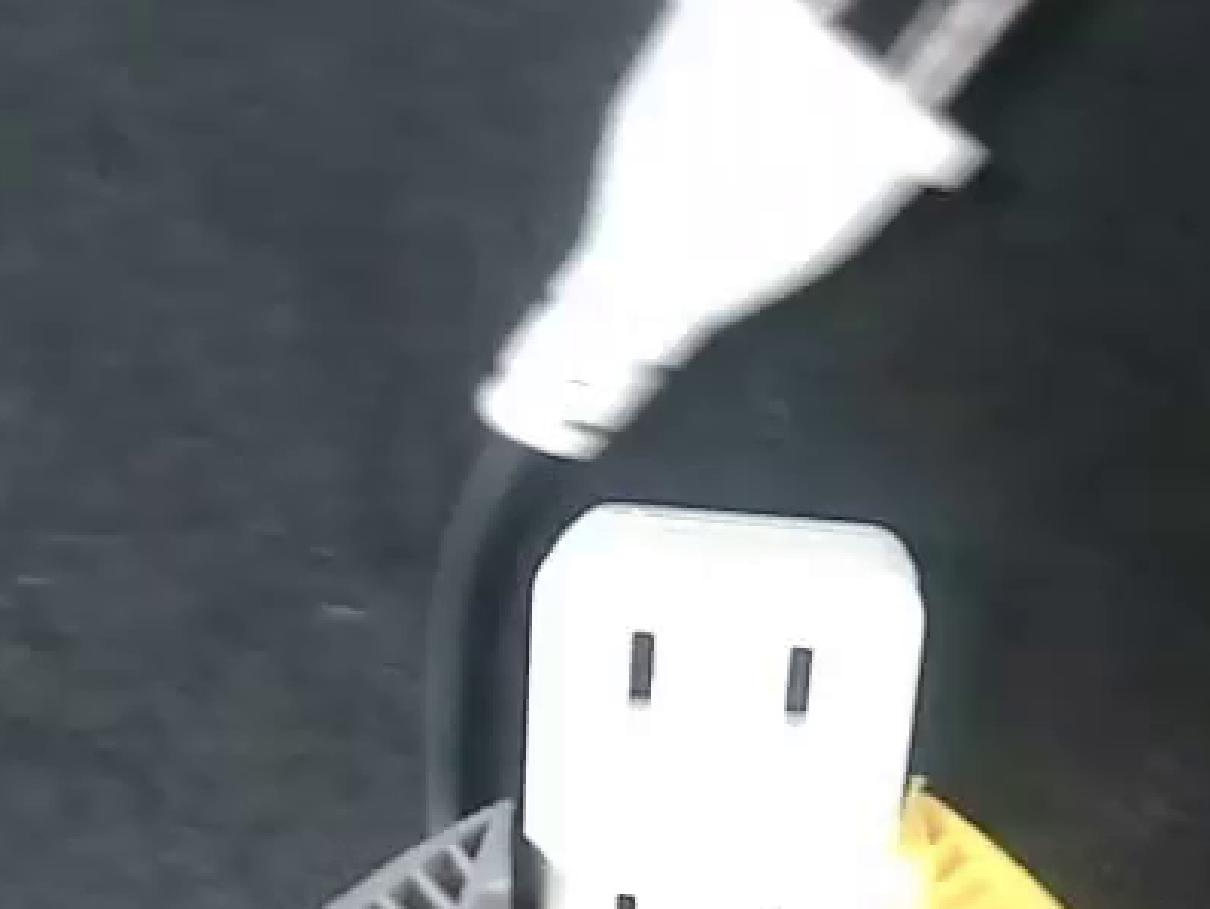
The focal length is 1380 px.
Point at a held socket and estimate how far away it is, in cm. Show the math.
Pixel: (719, 801)
Edge pixels: (525, 818), (896, 840)
Size in pixels = √((896 - 525)² + (840 - 818)²) = 372 px
Real size ≈ 3.0 cm
Distance = focal length · real size / size in pixels = 1380 · 3.0 / 372 = 11.1 cm
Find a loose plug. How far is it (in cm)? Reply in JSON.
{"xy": [743, 165], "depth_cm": 10.0}
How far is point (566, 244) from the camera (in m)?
0.11
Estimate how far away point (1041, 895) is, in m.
0.11
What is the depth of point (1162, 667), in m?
0.12
